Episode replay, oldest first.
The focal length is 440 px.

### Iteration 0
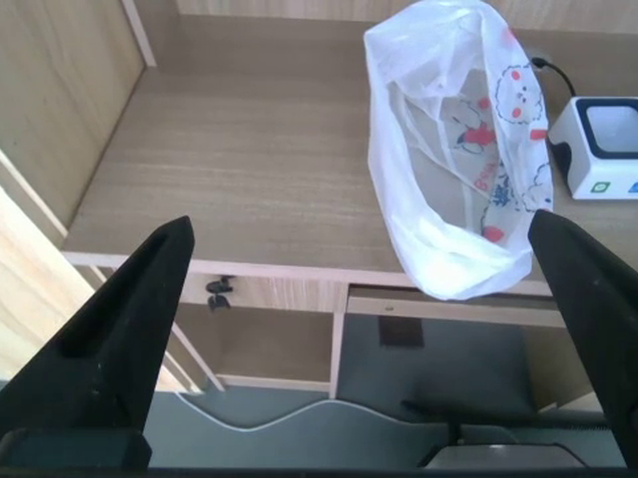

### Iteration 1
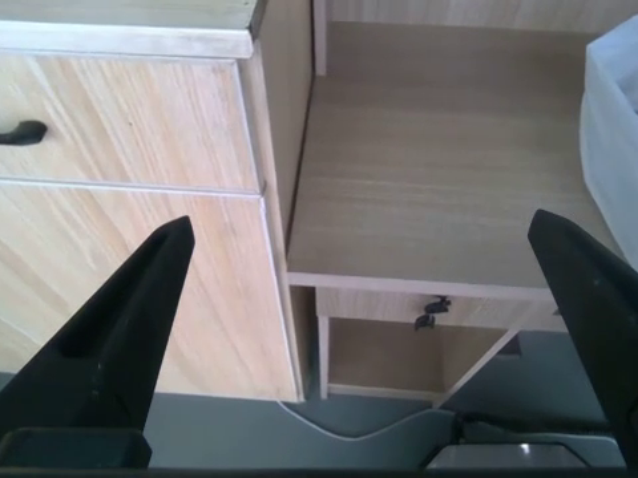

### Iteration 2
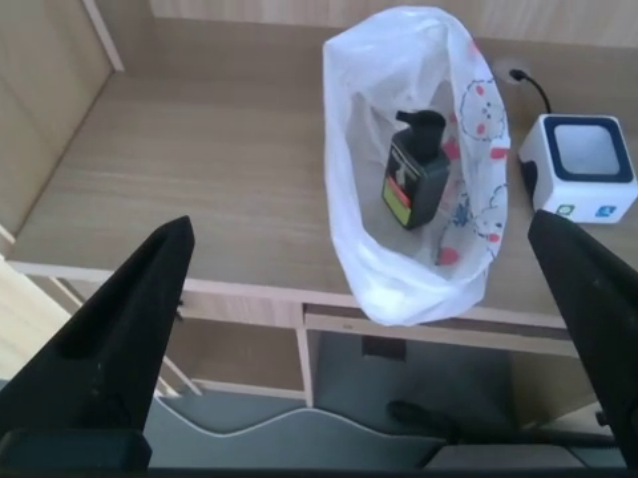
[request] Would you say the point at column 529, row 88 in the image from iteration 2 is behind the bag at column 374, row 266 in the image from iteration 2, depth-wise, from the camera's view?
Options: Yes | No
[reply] Yes
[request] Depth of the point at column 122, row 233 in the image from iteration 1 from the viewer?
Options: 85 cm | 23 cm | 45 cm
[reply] 45 cm
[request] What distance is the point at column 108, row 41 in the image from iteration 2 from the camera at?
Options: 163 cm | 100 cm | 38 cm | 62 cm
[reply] 62 cm
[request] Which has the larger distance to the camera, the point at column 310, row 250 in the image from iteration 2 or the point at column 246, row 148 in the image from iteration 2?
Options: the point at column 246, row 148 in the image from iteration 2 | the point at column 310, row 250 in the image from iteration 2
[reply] the point at column 246, row 148 in the image from iteration 2
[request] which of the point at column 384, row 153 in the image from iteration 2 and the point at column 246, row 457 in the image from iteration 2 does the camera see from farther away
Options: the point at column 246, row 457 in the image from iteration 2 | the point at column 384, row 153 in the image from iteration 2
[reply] the point at column 246, row 457 in the image from iteration 2
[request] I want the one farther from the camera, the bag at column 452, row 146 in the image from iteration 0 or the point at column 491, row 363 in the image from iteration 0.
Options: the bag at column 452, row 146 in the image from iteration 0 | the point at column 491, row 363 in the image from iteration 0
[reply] the point at column 491, row 363 in the image from iteration 0
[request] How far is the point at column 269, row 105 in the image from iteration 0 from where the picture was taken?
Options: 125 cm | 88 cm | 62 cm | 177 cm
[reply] 62 cm
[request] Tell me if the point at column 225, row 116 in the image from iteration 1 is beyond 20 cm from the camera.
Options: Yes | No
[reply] Yes
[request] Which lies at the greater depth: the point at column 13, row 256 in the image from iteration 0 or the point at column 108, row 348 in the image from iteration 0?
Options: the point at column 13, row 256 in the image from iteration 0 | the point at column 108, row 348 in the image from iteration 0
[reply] the point at column 13, row 256 in the image from iteration 0
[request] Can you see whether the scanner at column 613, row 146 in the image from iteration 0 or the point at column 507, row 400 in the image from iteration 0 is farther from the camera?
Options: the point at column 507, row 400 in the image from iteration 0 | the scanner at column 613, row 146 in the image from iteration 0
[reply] the point at column 507, row 400 in the image from iteration 0
